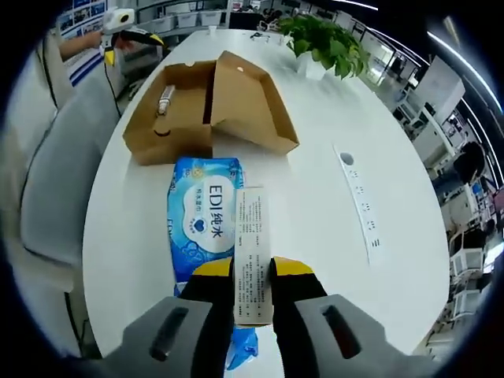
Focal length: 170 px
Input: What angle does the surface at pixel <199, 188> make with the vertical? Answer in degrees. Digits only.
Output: 88
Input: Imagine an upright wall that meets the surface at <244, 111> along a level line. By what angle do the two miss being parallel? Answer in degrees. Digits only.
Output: 59
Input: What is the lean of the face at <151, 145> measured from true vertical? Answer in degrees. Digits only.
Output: 1
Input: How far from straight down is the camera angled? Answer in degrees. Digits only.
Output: 28
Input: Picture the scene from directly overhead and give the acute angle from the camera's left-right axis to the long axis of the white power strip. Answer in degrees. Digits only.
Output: 82
